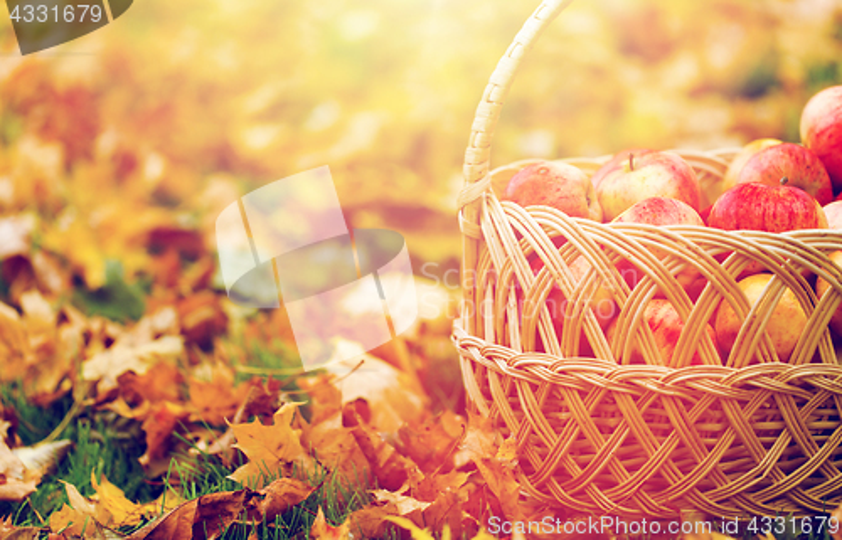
the yellow maple leaf at 270,448 depth estimate: 49 cm
the ripe red apple at 767,209 distance from viewpoint: 46 cm
viewer distance to pixel 128,423: 61 cm
